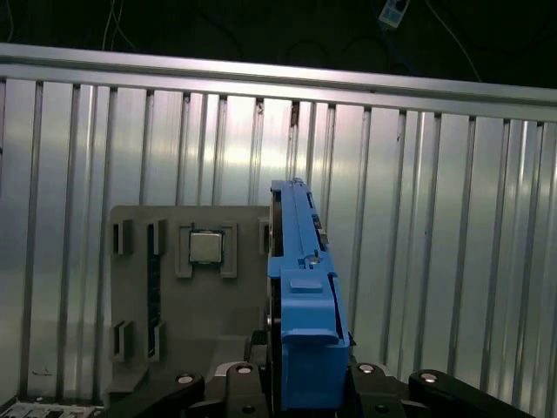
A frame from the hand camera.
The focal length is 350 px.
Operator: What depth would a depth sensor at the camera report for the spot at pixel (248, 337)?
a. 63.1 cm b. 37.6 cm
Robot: b
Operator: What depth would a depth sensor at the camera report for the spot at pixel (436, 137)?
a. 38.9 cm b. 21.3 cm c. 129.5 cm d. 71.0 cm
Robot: a
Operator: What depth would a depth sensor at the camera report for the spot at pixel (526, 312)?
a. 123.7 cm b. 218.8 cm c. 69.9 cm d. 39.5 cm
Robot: d
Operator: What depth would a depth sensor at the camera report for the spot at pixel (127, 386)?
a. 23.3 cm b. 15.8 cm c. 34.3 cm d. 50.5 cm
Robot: c
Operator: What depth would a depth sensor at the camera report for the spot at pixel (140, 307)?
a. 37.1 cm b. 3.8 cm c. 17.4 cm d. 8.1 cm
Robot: a
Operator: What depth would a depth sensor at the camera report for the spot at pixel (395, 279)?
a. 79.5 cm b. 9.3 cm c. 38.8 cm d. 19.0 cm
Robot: c
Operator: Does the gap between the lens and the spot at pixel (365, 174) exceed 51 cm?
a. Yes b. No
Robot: b
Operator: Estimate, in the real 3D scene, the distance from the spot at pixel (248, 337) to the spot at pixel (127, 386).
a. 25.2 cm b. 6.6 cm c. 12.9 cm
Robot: c
